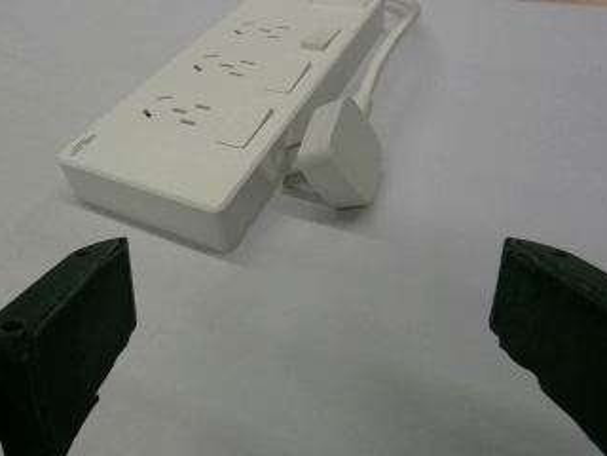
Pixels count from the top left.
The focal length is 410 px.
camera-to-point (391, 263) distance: 16.1 cm.
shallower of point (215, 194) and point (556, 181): Point (215, 194).
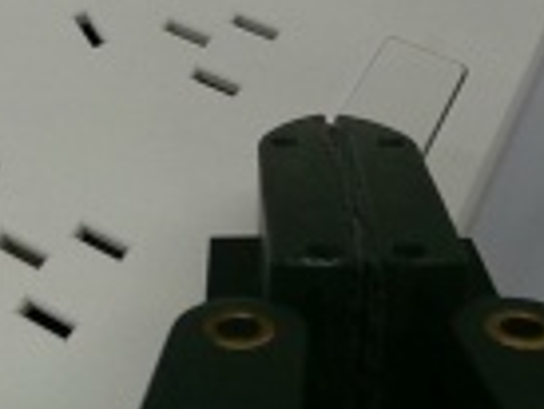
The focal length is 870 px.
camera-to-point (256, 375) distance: 6.7 cm.
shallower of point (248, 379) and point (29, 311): Point (248, 379).
